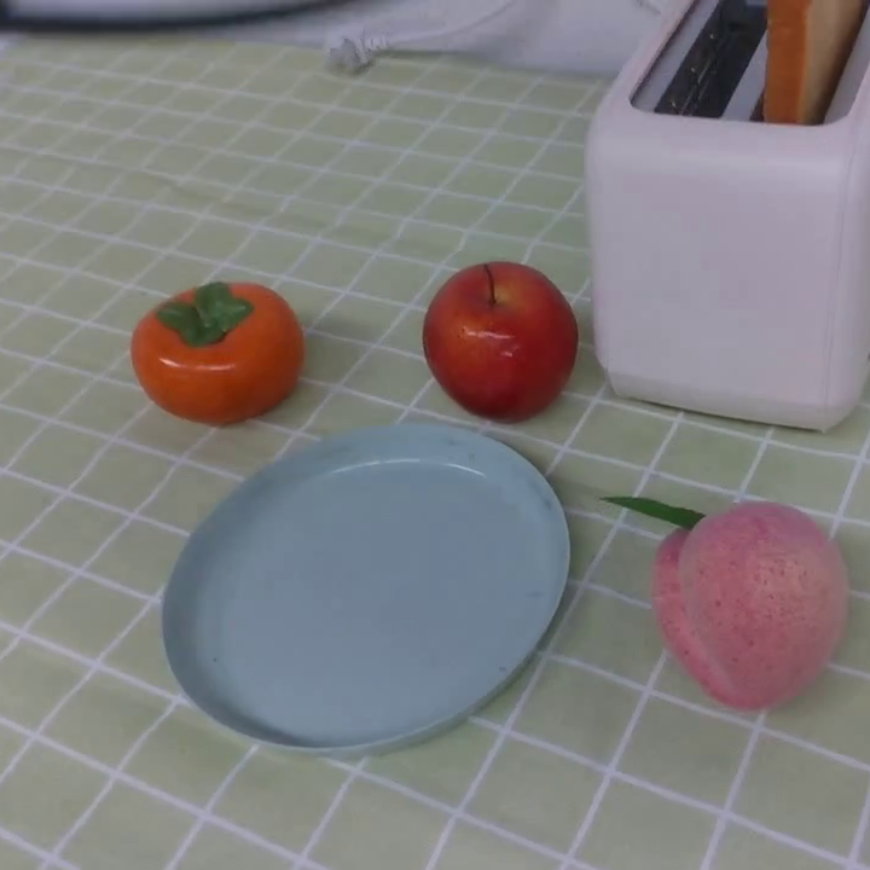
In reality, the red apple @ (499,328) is 8 centimeters wide.
